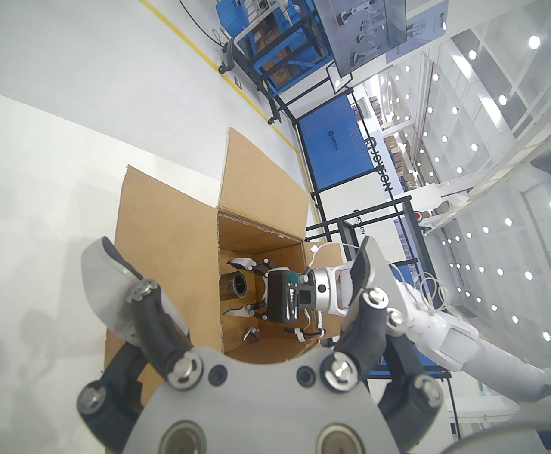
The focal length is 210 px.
Quick one: how much further out is pixel [487, 237] than pixel [416, 37], in feet? Leave out the unit.
4.0
Can you tell if pixel [321, 182] is more than 4.6ft away from the camera?
yes
What's farther from the viewpoint: pixel [473, 65] or pixel [220, 101]?
pixel [473, 65]
Range to pixel [376, 101], in feet? Leave out the unit.
13.7
Calculate the distance from pixel [480, 320] to pixel [473, 65]. (Unit: feet) Leave out the unit.
15.9
Need depth of pixel [480, 320] from the camera. (Unit: feet) Leave out the unit.
13.1
